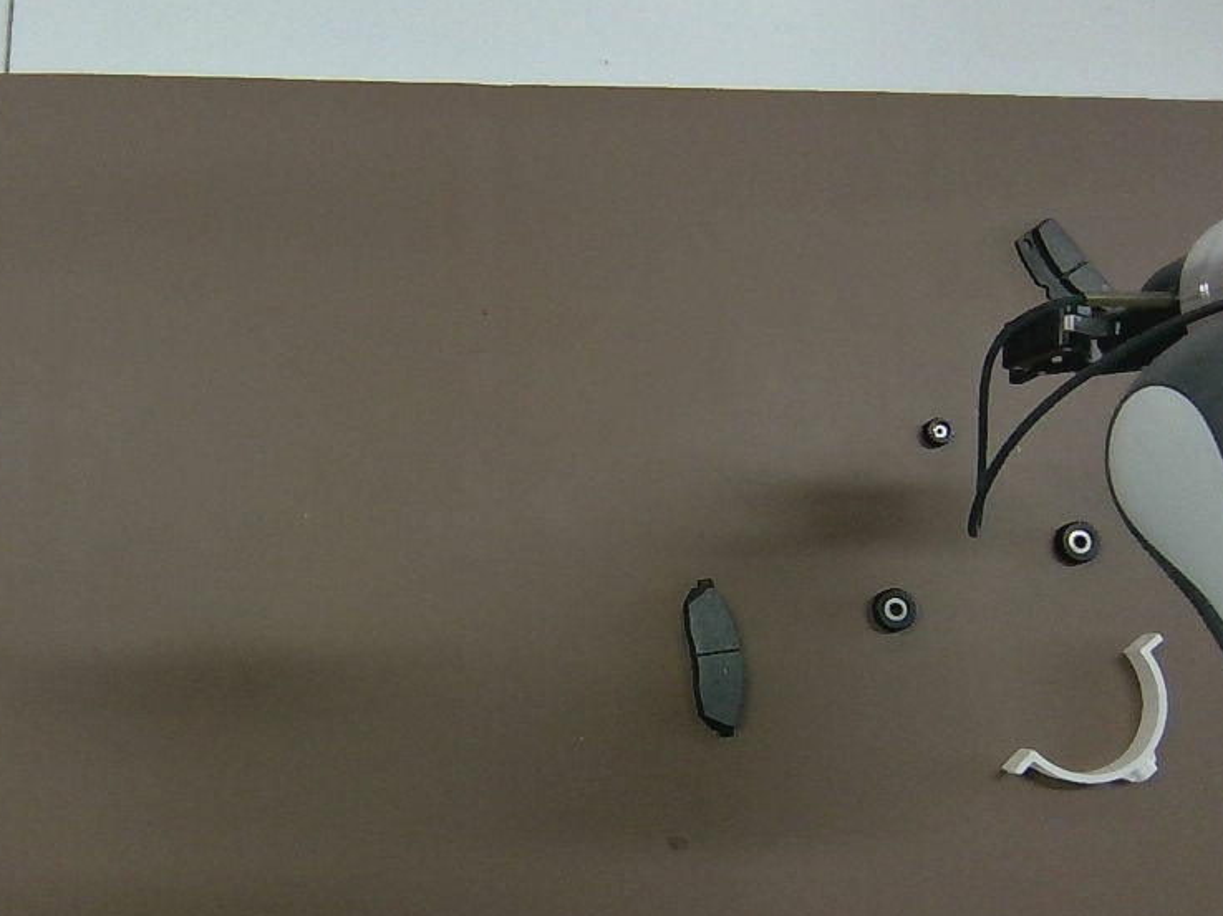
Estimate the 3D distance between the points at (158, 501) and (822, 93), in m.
0.631
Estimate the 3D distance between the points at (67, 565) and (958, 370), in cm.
71.4
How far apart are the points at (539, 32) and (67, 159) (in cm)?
40.1
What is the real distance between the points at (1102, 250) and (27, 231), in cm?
86.2
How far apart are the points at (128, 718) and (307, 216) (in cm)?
41.9
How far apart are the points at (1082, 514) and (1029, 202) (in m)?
0.258
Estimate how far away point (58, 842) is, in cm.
84.6
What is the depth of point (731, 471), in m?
0.888
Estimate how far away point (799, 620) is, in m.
0.871
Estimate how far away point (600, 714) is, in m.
0.860
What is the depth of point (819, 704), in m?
0.862
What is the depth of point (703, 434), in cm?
89.1
